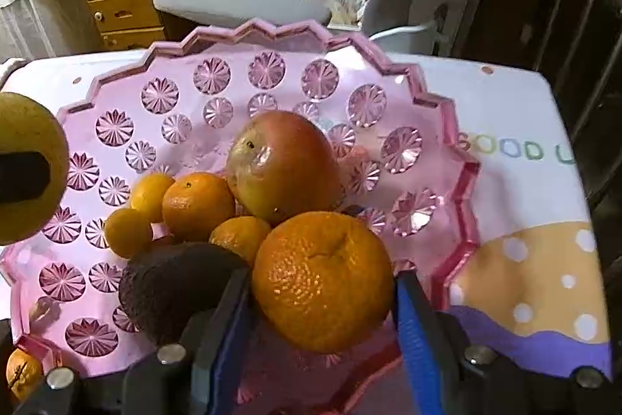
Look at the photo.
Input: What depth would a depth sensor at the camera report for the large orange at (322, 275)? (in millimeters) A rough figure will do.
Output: 104 millimeters
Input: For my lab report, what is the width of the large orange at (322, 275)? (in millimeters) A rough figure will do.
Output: 41 millimeters
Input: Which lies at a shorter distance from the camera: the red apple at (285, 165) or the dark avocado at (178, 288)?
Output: the dark avocado
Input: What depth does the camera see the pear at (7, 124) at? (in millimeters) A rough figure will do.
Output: 115 millimeters
